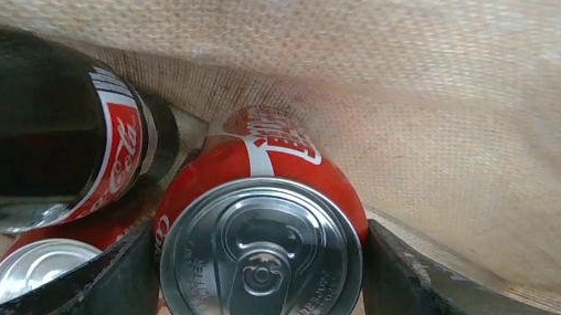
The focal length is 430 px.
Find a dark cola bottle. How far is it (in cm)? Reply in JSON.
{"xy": [8, 151], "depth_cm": 9.6}
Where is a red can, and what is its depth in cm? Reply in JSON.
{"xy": [262, 269], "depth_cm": 11.5}
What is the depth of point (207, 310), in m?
0.12
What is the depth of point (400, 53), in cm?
11.5
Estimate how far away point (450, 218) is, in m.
0.23
